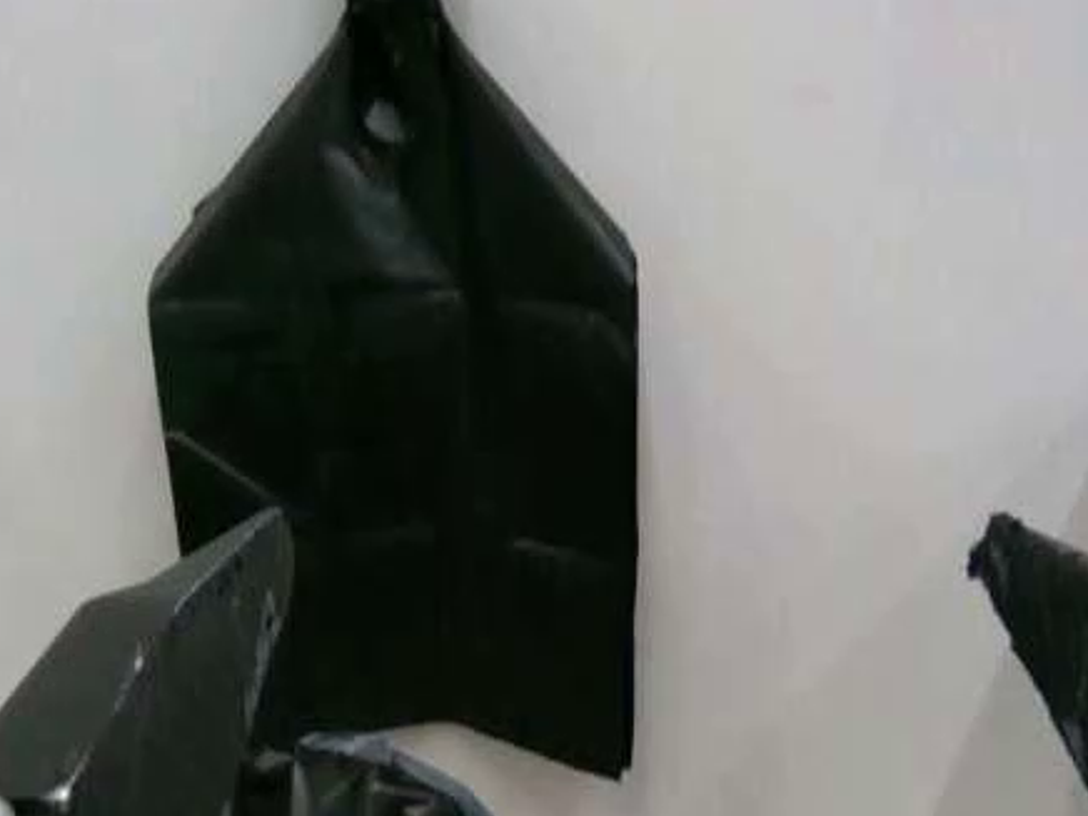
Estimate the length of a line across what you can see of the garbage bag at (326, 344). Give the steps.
Physical size ≈ 29.5 cm
Opposite edges: (152, 342), (636, 348)
Size in the image = √((636 − 152)² + (348 − 342)²) = 484 px
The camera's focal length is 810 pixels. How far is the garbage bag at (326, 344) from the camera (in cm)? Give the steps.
Distance from the camera = focal length × physical size ÷ size in the image = 810 × 29.5 ÷ 484 = 49.4 cm
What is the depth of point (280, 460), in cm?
52.7
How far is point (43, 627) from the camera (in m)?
0.599
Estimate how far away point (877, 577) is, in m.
0.556
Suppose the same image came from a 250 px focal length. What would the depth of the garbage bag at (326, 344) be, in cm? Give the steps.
Distance from the camera = focal length × physical size ÷ size in the image = 250 × 29.5 ÷ 484 = 15.2 cm
